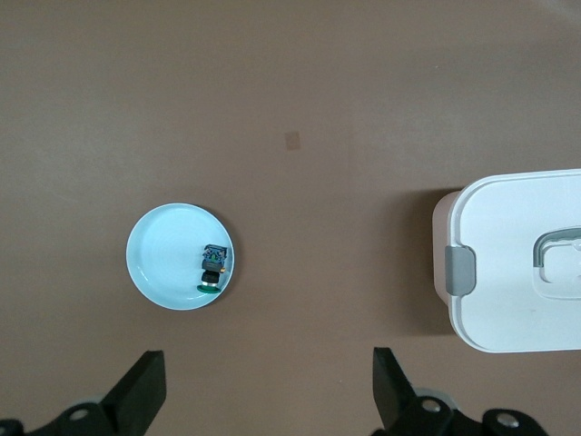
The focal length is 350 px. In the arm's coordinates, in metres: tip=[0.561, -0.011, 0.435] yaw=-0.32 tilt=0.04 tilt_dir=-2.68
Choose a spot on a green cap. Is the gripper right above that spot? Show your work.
Green cap: at (212, 268)
Going straight down, the gripper lands at: (294, 229)
Offset right in the picture ≈ -0.135 m
Offset up in the picture ≈ -0.060 m
Picture right, in the arm's axes = (cos(yaw), sin(yaw)) = (cos(-0.32), sin(-0.32)) = (0.949, -0.315)
Picture up, in the arm's axes = (-sin(yaw), cos(yaw)) = (0.315, 0.949)
Move = offset right * picture right + offset up * picture up = -0.135 * (0.949, -0.315) + (-0.060) * (0.315, 0.949) = (-0.147, -0.014) m
Target = tip + move = (0.561, -0.011) + (-0.147, -0.014) = (0.414, -0.025) m
Distance to move = sqrt((-0.147)^2 + (-0.014)^2) = 0.148 m
Lined up (within 0.02 m)? 0.148 >= 0.02, so no
